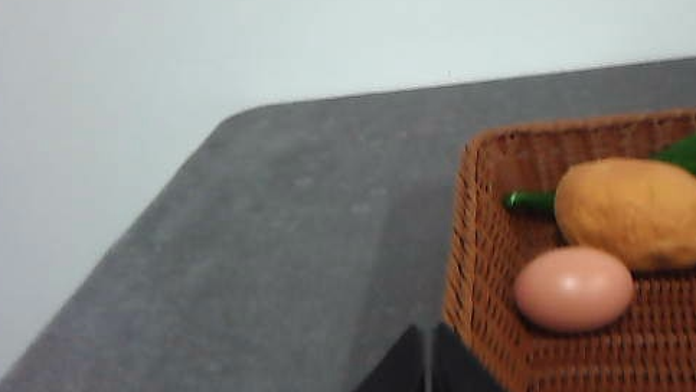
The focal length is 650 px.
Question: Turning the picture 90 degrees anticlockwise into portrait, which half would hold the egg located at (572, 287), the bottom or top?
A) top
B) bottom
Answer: A)

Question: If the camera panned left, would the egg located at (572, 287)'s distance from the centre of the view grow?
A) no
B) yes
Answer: B)

